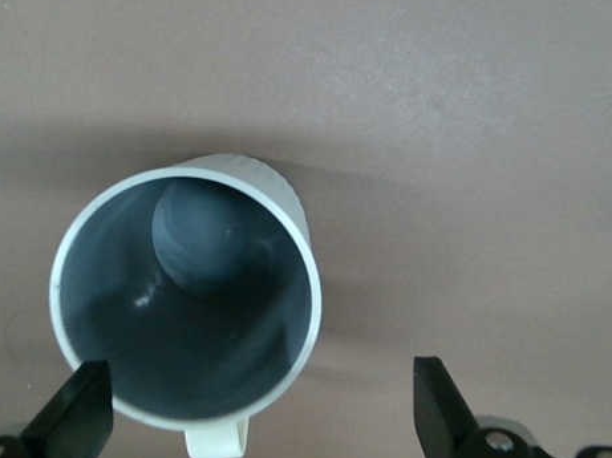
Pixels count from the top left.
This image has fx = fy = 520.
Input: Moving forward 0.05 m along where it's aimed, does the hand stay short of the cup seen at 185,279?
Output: yes
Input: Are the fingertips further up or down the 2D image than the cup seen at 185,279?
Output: down
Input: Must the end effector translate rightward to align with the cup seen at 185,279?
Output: no
